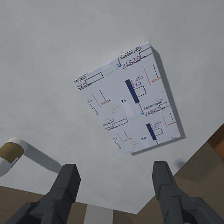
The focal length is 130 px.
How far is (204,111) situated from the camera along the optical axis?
25.8 cm

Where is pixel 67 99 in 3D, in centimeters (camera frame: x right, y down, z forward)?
(-8.6, -2.3, 26.9)

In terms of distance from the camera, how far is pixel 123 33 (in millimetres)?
204

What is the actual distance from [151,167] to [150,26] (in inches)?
12.66

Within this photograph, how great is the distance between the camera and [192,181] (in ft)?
5.70

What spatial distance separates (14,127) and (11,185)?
231 mm

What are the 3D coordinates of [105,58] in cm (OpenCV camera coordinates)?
(-1.0, -9.0, 22.5)

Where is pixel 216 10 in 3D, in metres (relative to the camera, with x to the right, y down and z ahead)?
(0.150, -0.145, 0.179)

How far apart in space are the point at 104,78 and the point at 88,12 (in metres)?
0.09

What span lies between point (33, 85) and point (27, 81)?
0.01m

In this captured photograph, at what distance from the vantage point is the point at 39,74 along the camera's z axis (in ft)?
0.81

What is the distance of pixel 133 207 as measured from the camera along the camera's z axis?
457 mm

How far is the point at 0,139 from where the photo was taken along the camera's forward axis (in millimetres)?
334

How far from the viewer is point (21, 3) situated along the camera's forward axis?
0.20 meters

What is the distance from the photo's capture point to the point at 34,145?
13.20 inches

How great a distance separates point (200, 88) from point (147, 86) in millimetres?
105

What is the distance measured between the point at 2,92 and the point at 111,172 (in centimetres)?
30.4

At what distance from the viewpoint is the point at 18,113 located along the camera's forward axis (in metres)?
0.29
